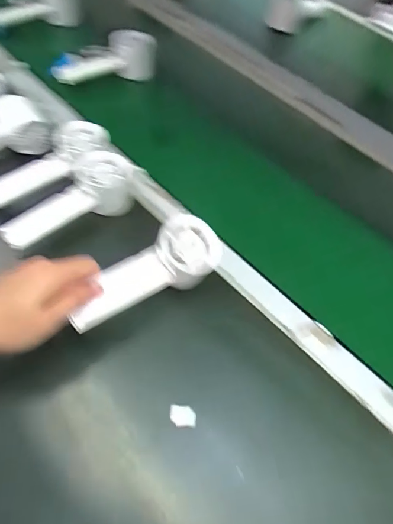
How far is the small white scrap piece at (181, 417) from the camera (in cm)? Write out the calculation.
Opposite edges: (169, 416), (196, 416)
Real span: about 2.6 cm
Span in the image = 196 - 169 = 27 px
Focal length: about 380 px
Distance = focal length * real span / span in the image = 380 * 2.6 / 27 = 36.6 cm
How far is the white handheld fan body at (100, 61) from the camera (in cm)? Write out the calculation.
Opposite edges: (50, 68), (155, 62)
Real span: about 17.5 cm
Span in the image = sqrt((155 - 50)^2 + (68 - 62)^2) = 105 px
Distance = focal length * real span / span in the image = 380 * 17.5 / 105 = 63.3 cm
